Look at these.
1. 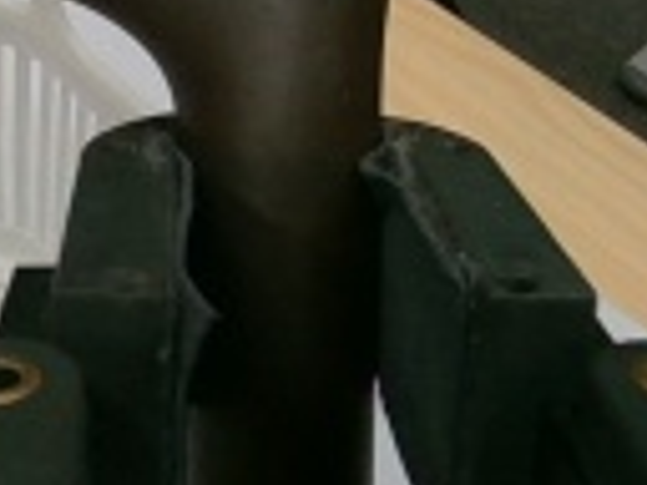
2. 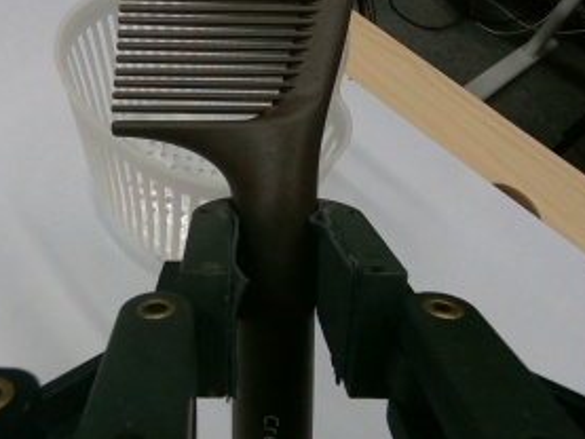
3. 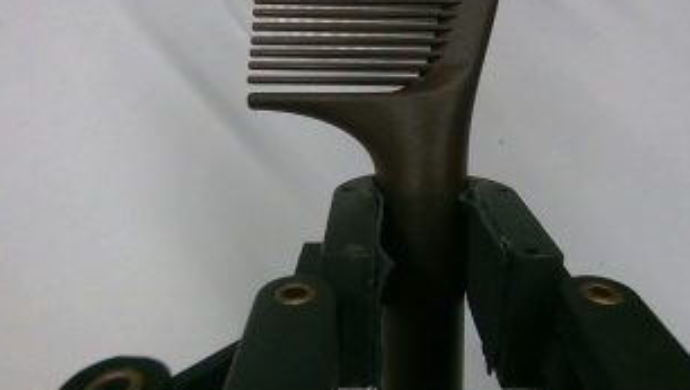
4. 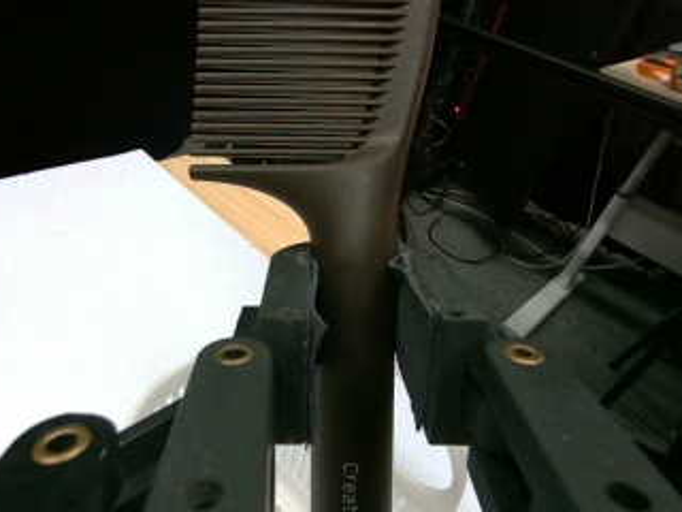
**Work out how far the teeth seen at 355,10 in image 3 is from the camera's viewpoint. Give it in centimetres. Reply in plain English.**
From where the picture was taken, the teeth seen at 355,10 in image 3 is about 7.8 centimeters away.

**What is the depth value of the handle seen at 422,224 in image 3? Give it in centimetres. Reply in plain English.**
The camera sees the handle seen at 422,224 in image 3 at a depth of 8.1 centimeters.

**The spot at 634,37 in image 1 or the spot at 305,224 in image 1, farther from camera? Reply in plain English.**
Between the spot at 634,37 in image 1 and the spot at 305,224 in image 1, the object deeper in the scene is the spot at 634,37 in image 1.

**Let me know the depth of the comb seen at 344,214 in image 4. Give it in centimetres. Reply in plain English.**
Measured from the camera, the comb seen at 344,214 in image 4 is 8.2 centimeters away.

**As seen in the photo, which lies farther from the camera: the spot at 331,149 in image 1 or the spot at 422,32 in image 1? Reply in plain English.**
Of the spot at 331,149 in image 1 and the spot at 422,32 in image 1, the one with the larger depth is the spot at 422,32 in image 1.

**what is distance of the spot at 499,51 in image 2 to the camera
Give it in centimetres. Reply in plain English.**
The camera sees the spot at 499,51 in image 2 at a depth of 157.2 centimeters.

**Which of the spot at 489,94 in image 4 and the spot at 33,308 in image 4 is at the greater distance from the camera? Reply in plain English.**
Between the spot at 33,308 in image 4 and the spot at 489,94 in image 4, the one that lies farther from the camera is the spot at 489,94 in image 4.

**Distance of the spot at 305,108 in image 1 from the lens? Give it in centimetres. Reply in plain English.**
The depth at the spot at 305,108 in image 1 is 8.2 centimeters.

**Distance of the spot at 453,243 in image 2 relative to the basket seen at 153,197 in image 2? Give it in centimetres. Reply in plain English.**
Going straight from the basket seen at 153,197 in image 2 to the spot at 453,243 in image 2 covers 18.9 centimeters.

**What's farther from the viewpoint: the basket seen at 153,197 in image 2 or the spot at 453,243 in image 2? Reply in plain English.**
Between the basket seen at 153,197 in image 2 and the spot at 453,243 in image 2, the one lying at greater depth is the spot at 453,243 in image 2.

